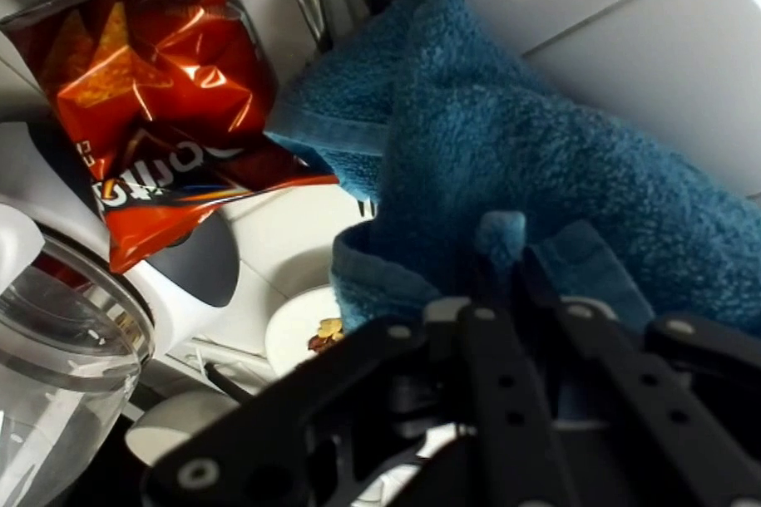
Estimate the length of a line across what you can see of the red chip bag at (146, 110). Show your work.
Real size ≈ 8.9 cm
Endpoints: (73, 145), (263, 57)
Apparent size = √((263 − 73)² + (145 − 57)²) = 209 px
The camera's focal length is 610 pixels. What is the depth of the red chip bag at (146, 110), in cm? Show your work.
Depth = focal length × real size / apparent size = 610 × 8.9 / 209 = 26.0 cm
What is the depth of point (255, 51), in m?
0.275
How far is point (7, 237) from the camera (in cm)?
28.3
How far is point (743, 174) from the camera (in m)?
0.261
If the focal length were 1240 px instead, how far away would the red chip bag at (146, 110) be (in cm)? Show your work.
Depth = focal length × real size / apparent size = 1240 × 8.9 / 209 = 52.8 cm
